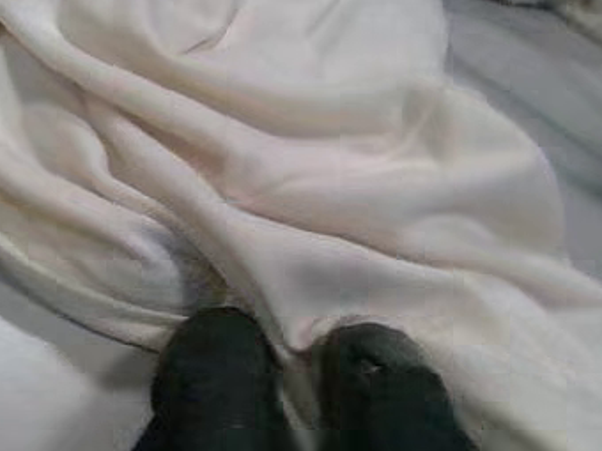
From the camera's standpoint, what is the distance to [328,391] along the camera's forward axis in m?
0.090

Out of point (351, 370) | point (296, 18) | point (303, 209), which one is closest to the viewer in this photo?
point (351, 370)

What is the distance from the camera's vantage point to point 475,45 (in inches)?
9.73

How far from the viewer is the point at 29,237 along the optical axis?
10.4 cm

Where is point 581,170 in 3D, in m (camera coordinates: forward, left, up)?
(0.216, -0.081, 0.015)

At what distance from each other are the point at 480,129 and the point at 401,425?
0.238 feet

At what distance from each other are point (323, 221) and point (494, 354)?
0.031 metres

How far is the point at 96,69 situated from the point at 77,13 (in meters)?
0.016

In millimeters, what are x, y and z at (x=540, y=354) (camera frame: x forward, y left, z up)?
(108, -35, -20)

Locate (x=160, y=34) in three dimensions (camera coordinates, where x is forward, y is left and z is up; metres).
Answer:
(0.119, 0.023, 0.031)

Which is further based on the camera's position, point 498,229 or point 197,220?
point 498,229

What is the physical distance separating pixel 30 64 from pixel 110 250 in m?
0.040

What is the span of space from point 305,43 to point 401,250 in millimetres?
48

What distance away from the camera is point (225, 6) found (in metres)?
0.130

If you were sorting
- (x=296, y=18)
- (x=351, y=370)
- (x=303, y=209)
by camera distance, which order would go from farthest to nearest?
(x=296, y=18) → (x=303, y=209) → (x=351, y=370)

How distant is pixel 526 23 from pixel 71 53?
0.204 meters

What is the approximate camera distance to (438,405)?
7.6cm

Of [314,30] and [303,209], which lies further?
[314,30]

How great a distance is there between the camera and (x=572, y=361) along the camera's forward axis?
0.110 metres

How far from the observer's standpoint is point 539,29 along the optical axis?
27.5cm

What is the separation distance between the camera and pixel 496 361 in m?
0.101

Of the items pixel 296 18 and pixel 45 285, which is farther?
pixel 296 18

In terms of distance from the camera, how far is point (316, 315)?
0.327ft
